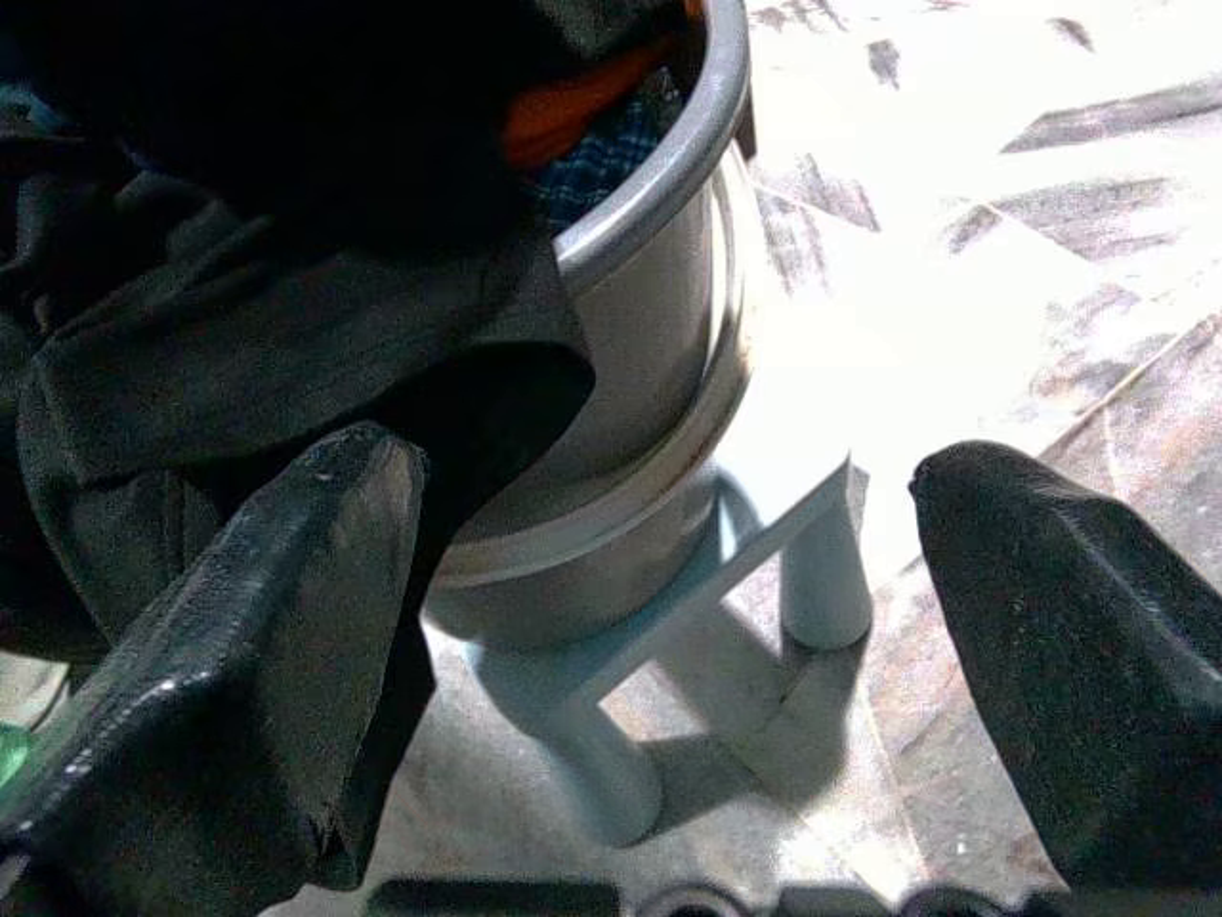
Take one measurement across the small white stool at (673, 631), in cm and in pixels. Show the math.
Physical size ≈ 27.9 cm
Endpoints: (547, 751), (851, 464)
Apparent size = √((851 − 547)² + (751 − 464)²) = 418 px
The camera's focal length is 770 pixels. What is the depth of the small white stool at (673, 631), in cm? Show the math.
Distance = focal length × physical size ÷ apparent size = 770 × 27.9 ÷ 418 = 51.4 cm
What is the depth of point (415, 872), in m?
0.660
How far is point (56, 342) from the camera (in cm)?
19.3
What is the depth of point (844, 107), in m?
1.111
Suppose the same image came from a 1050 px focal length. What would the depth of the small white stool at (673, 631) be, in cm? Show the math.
Distance = focal length × physical size ÷ apparent size = 1050 × 27.9 ÷ 418 = 70.1 cm
